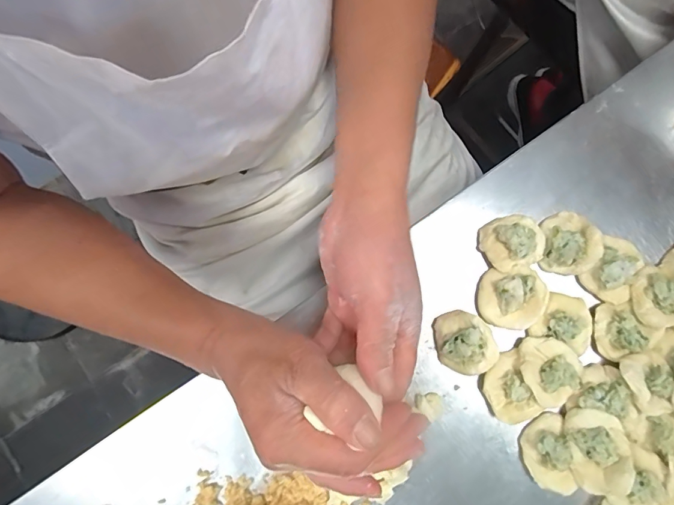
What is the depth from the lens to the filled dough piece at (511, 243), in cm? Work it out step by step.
Edge pixels: (477, 243), (545, 243)
Actual span across the line of sight ≈ 6.2 cm
Apparent span = 545 - 477 = 68 px
Focal length ≈ 400 px
Depth = focal length · actual span / apparent span = 400 · 6.2 / 68 = 36.5 cm
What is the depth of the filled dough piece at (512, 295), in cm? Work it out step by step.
Edge pixels: (475, 299), (548, 299)
Actual span across the line of sight ≈ 6.5 cm
Apparent span = 548 - 475 = 73 px
Depth = focal length · actual span / apparent span = 400 · 6.5 / 73 = 35.6 cm
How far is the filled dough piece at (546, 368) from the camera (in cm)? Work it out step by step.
Edge pixels: (550, 337), (550, 408)
Actual span across the line of sight ≈ 6.0 cm
Apparent span = 408 - 337 = 71 px
Depth = focal length · actual span / apparent span = 400 · 6.0 / 71 = 33.8 cm
